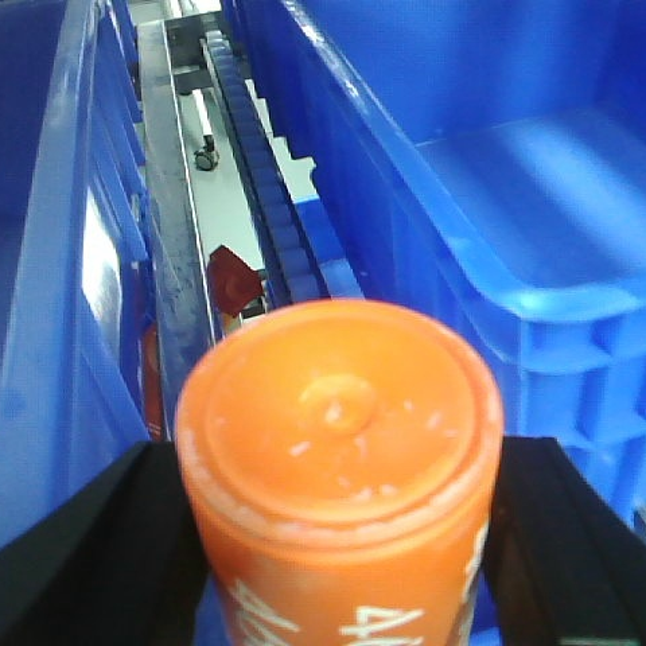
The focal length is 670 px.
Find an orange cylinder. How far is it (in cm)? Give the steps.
Pixel: (339, 416)
Edges: (182, 472), (498, 472)
Size in the image = 498 - 182 = 316 px
Physical size ~ 4.2 cm
Distance = focal length * physical size / size in the image = 670 * 4.2 / 316 = 8.9 cm
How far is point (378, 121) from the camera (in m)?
0.339
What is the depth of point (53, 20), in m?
0.514
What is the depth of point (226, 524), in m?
0.084
